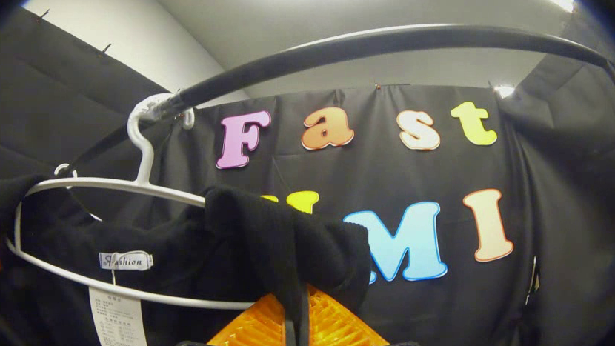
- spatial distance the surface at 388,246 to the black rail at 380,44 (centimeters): 74.0
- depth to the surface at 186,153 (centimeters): 113.4
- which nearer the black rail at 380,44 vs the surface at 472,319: black rail at 380,44
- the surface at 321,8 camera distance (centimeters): 165.7
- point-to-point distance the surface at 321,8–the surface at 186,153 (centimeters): 184.1
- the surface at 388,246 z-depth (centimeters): 71.8
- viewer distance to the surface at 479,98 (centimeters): 90.3
